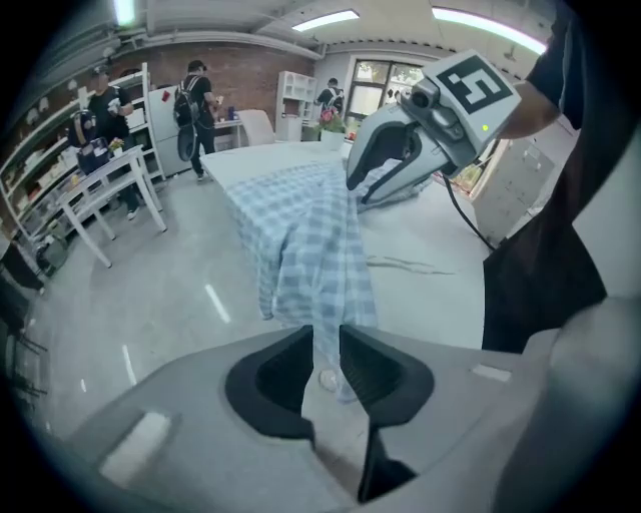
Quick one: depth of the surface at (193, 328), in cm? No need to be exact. Roughly 64 centimetres.
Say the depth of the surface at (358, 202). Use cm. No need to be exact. Roughly 22 centimetres.
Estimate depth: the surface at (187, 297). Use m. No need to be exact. Roughly 0.74 metres.
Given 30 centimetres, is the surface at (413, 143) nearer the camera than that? Yes.
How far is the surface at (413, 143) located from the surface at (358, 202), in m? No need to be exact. Roughly 0.11 metres.
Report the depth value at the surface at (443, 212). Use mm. Roughly 291 millimetres.
